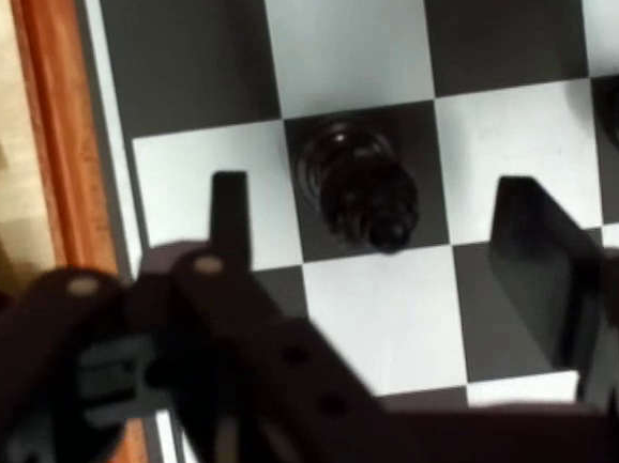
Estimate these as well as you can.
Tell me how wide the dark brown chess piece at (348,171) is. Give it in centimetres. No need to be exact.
2cm

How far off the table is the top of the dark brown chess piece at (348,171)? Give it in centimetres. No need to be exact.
6cm

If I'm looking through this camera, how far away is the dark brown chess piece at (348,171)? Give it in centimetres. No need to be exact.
18cm

